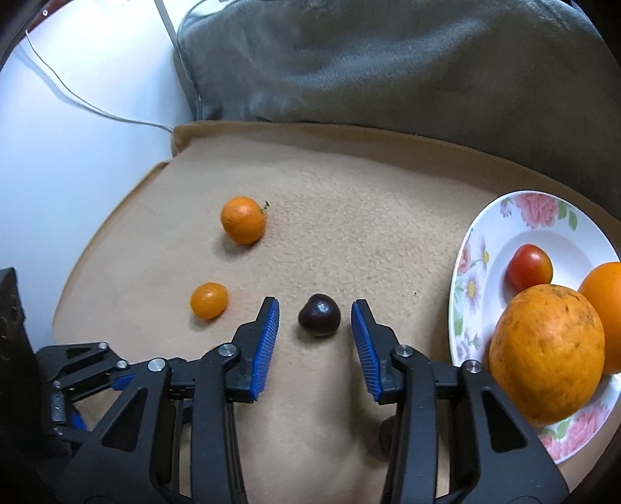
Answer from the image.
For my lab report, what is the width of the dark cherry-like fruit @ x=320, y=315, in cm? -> 2.2 centimetres
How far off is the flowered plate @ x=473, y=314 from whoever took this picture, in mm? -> 97 millimetres
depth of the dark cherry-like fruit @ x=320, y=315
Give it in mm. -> 123 millimetres
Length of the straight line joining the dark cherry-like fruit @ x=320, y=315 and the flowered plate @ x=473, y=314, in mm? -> 81 millimetres
